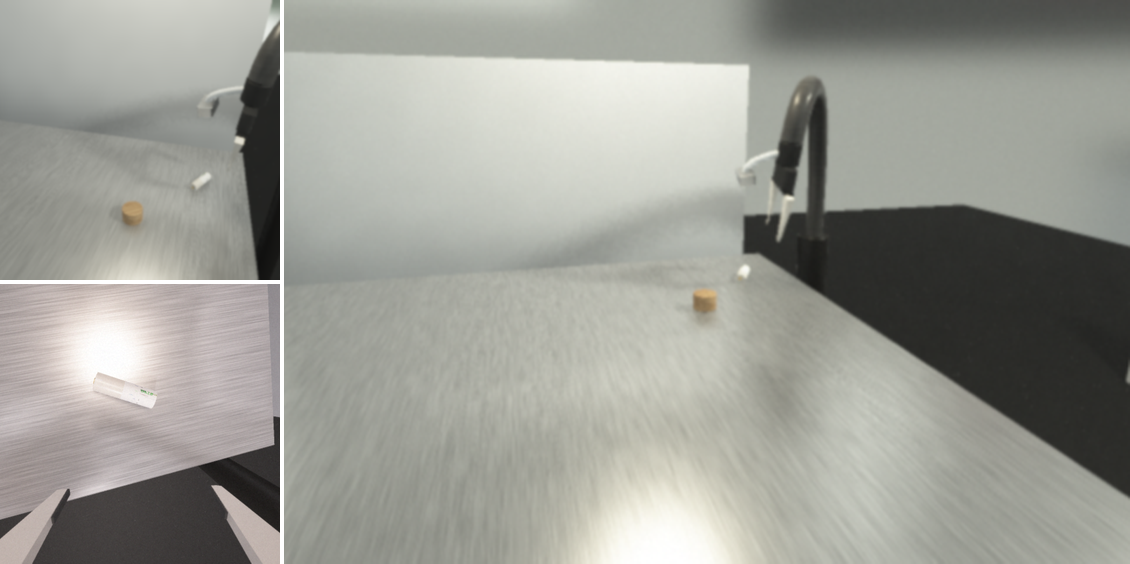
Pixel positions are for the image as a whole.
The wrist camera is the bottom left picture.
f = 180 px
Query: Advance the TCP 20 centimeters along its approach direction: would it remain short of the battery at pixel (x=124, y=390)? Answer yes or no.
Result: no
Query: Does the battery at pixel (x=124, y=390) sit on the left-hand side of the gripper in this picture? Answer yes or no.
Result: yes
